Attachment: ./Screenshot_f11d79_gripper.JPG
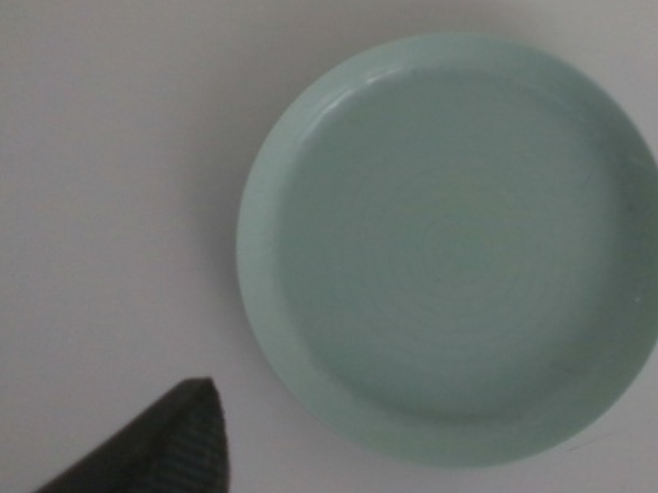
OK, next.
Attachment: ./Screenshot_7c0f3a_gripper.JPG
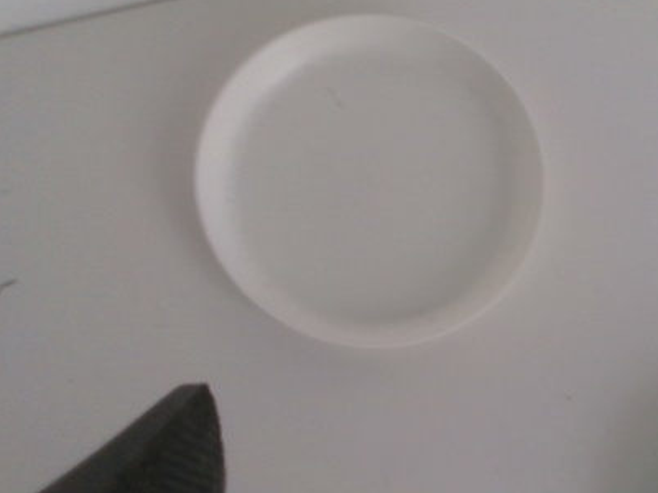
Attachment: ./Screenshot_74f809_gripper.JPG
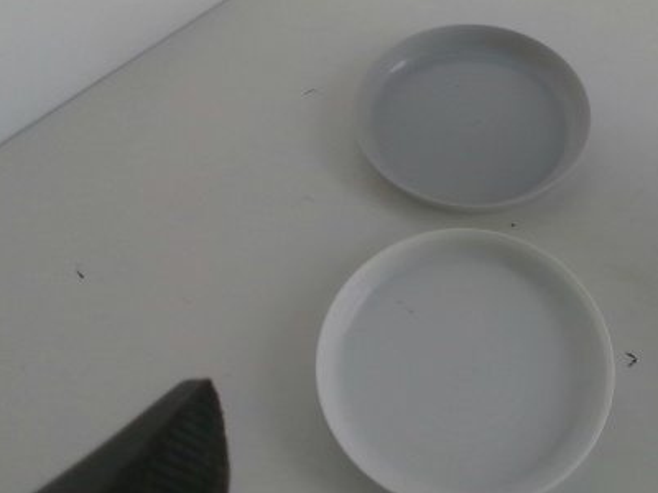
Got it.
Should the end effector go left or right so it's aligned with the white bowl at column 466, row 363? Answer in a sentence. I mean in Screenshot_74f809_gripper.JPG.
To grasp the white bowl at column 466, row 363, the jaws have to slide right.
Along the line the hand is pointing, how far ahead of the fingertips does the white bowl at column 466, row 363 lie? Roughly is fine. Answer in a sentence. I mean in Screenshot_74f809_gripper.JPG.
Moving straight along its axis, the tool tip reaches the level of the white bowl at column 466, row 363 after 328 mm.
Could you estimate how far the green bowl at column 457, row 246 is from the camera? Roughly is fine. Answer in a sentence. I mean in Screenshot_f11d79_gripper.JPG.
The image puts the green bowl at column 457, row 246 at a depth of 336 mm.
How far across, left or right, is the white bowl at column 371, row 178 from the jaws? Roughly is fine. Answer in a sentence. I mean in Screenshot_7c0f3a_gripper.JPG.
Measured sideways from the fingers, the position of the white bowl at column 371, row 178 is 38 mm to the left.
